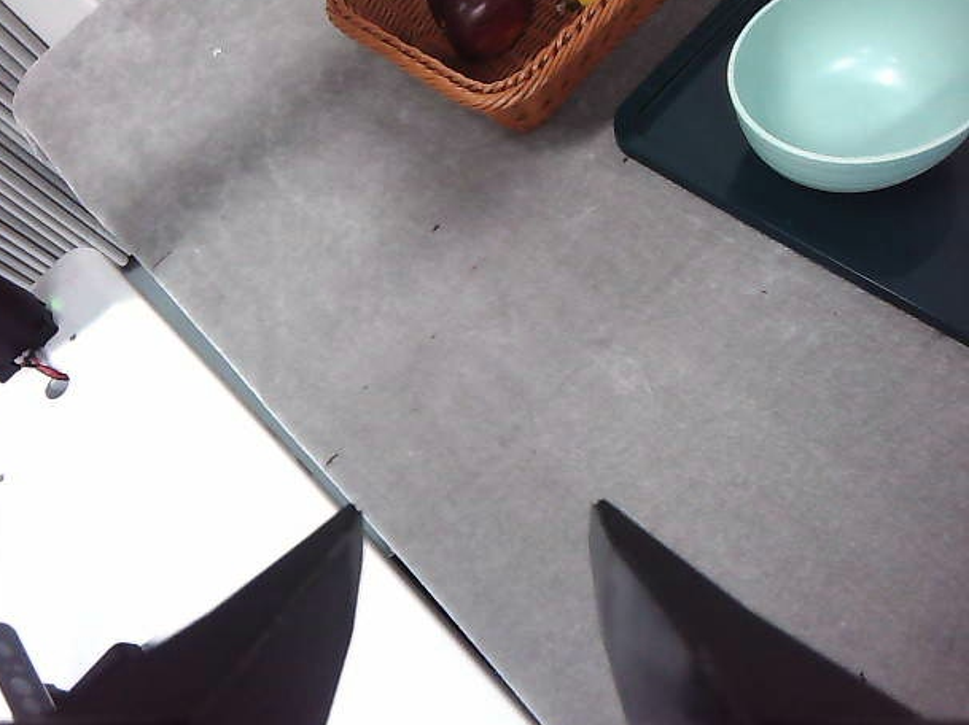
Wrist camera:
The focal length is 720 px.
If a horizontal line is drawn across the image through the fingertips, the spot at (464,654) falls below it.
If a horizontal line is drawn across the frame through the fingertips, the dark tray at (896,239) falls above it.
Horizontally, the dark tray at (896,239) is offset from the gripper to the right.
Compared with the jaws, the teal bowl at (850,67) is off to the right.
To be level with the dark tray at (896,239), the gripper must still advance 10 inches.
